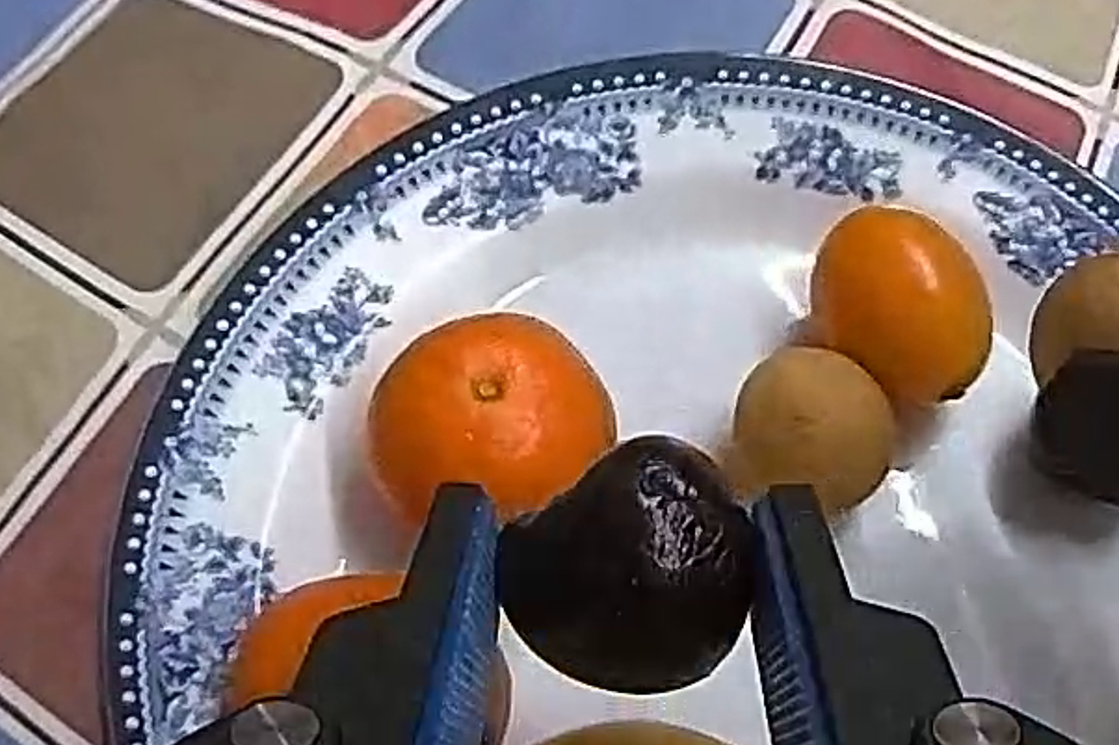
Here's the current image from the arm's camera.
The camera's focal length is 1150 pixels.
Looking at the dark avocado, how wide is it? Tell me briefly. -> Around 26 millimetres, I'd say.
